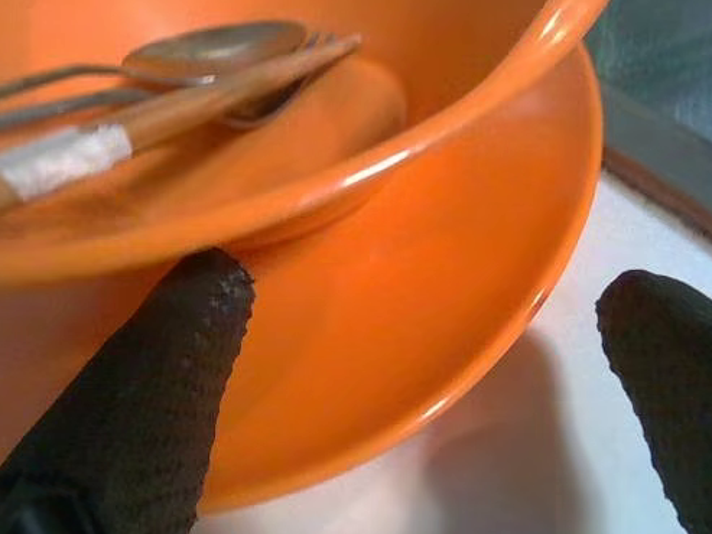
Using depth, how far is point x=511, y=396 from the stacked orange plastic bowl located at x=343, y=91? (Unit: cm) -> 9.9 cm
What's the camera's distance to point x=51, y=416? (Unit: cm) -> 6.4 cm
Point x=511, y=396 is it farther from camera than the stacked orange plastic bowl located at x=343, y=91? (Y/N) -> N
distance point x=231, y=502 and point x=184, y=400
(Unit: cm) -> 3.2 cm
